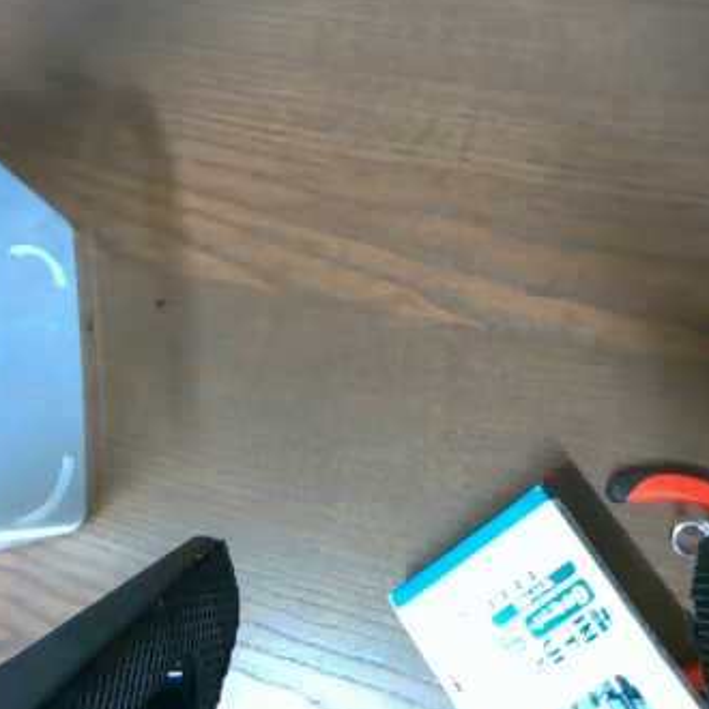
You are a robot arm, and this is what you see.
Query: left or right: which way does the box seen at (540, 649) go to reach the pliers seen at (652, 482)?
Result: right
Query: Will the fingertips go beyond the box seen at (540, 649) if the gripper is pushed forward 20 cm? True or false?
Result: true
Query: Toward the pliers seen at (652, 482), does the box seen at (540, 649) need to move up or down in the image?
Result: up
